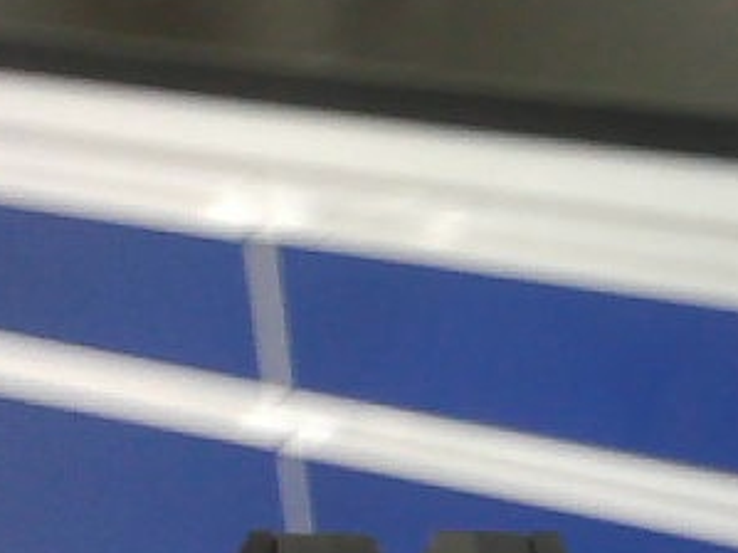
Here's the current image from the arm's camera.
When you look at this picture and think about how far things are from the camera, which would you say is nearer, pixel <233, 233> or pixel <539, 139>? pixel <539, 139>
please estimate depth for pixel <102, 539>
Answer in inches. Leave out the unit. 30.6
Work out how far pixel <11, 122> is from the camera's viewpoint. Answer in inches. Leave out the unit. 25.4
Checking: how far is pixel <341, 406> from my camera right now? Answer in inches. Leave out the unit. 26.1
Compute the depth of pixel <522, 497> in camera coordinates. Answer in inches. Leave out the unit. 24.3
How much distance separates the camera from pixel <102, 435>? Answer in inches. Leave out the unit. 28.8
